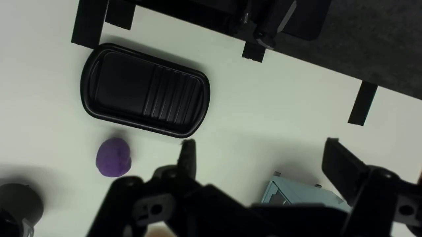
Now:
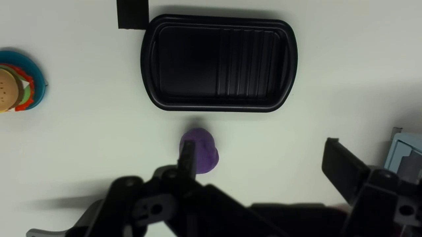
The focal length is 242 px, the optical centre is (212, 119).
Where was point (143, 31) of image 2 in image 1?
[92, 50]
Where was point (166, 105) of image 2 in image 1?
[96, 113]
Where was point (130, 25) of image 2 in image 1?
[82, 42]
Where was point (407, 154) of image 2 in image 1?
[275, 193]
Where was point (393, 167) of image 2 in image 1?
[267, 201]
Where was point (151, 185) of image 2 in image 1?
on the gripper
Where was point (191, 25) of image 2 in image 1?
[132, 57]
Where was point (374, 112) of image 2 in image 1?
[262, 156]
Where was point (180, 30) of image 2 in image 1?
[123, 58]
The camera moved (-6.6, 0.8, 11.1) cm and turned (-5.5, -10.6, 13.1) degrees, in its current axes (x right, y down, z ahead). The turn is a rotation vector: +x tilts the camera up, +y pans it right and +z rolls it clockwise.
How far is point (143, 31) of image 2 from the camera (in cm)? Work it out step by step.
Match in image 1: (92, 50)
Lens distortion: small
Without the rotation = (92, 50) rotated by (5.5, 10.6, -13.1) degrees = (127, 54)
Disparity in y = 54 − 31 = 23 px
Pixels from centre = 54 − 119 = -65 px
Depth = (focal length × move down − pixels from centre × move ahead) / disparity = (242 × 0.8 − (-65) × 11.1) / 23 = (193.6 − (-721.5)) / 23 = 915.1 / 23 = 39.8 cm
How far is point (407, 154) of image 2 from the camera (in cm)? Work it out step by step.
Match in image 1: (275, 193)
Lens distortion: small
Without the rotation = (275, 193) rotated by (5.5, 10.6, -13.1) degrees = (337, 151)
Disparity in x = 337 − 407 = -70 px
Pixels from centre = 337 − 212 = 125 px
Depth = (focal length × move right − pixels from centre × move ahead) / disparity = (242 × (-6.6) − 125 × 11.1) / (-70) = (-1597.2 − 1387.5) / (-70) = -2984.7 / (-70) = 42.6 cm
